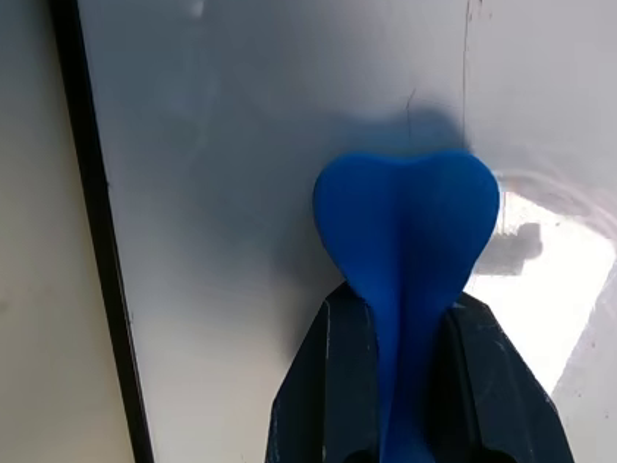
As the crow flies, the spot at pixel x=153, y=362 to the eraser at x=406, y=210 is 0.074 m.
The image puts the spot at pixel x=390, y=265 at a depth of 0.109 m.
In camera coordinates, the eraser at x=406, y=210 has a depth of 0.109 m.
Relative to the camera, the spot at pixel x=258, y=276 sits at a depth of 0.134 m.
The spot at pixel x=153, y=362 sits 0.141 m from the camera.
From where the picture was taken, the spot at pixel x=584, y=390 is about 0.143 m away.
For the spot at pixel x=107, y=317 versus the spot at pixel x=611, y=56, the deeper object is the spot at pixel x=107, y=317.
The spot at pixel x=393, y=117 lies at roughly 0.119 m from the camera.
